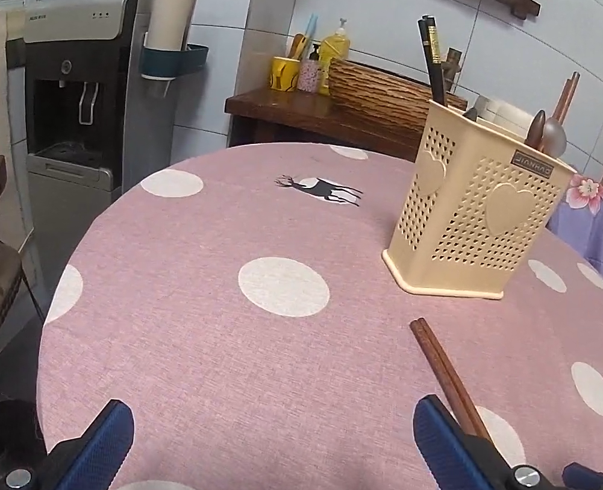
depth of the spot at pixel column 131, row 56	64.8 cm
camera depth of the spot at pixel column 328, row 389	20.7 cm
the spot at pixel column 171, row 359 observed depth	19.8 cm
camera range to the spot at pixel column 249, row 429	17.2 cm
